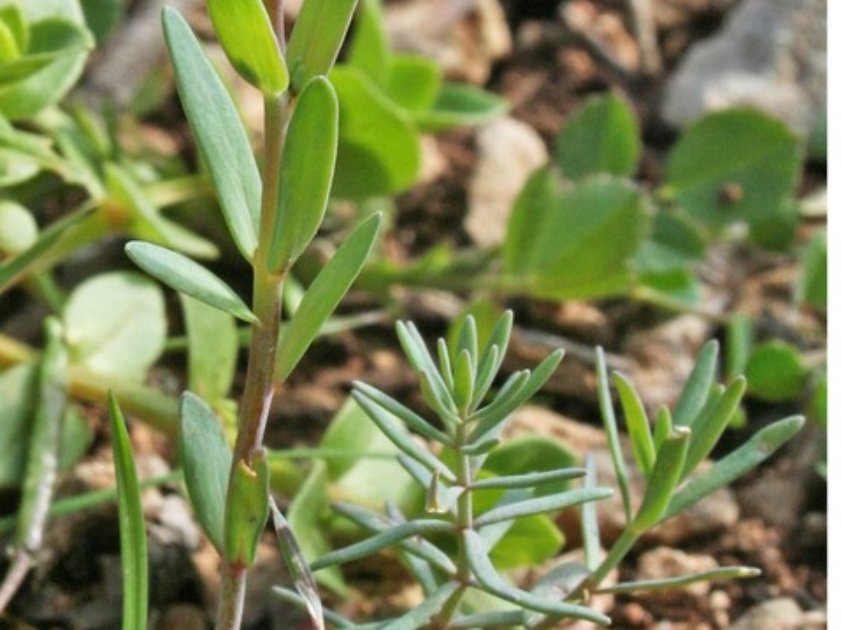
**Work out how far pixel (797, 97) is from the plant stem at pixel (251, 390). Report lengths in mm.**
My estimate is 196 millimeters.

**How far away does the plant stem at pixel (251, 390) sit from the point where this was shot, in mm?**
The camera is 265 millimeters from the plant stem at pixel (251, 390).

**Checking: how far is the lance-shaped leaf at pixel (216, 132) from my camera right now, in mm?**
The depth is 268 millimeters.

